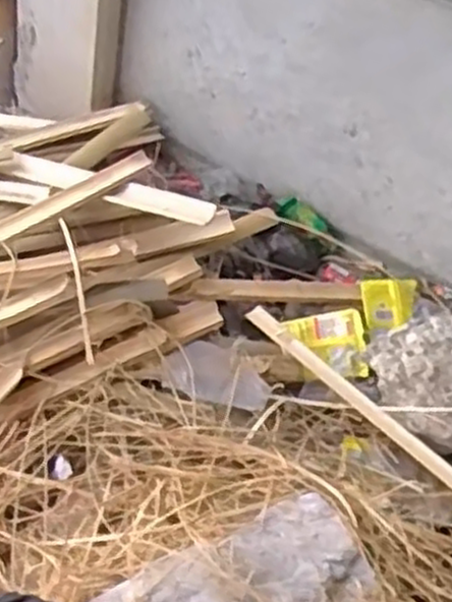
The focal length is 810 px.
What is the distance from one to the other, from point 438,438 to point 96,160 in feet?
2.065

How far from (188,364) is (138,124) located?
15.85 inches

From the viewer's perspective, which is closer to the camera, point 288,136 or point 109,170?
point 109,170

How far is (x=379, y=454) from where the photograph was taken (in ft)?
3.567

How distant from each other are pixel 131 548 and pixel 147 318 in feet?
1.070

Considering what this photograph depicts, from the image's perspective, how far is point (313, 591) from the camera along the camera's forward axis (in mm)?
856

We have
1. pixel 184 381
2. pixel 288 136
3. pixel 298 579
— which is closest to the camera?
pixel 298 579

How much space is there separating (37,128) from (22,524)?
645mm

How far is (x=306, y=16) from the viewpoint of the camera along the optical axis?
1152mm

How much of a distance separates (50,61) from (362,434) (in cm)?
77.8

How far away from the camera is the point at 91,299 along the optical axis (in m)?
1.038

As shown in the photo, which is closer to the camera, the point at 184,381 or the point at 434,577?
the point at 434,577

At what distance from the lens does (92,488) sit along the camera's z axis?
3.068ft

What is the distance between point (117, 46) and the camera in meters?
1.322

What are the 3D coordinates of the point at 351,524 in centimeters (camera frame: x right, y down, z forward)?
(14.1, 25.4, 92.3)

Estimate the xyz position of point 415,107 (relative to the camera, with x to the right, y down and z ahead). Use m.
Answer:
(0.249, -0.256, 1.125)

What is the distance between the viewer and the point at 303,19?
1.156 metres

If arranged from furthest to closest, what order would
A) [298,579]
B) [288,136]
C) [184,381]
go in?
[288,136] → [184,381] → [298,579]

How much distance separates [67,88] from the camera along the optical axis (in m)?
1.355

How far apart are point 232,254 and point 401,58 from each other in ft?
1.196

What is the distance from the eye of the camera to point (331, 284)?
4.081ft

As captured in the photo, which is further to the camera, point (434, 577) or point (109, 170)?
point (109, 170)

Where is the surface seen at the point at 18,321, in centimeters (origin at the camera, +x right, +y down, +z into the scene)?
(-26.5, 2.7, 101.3)
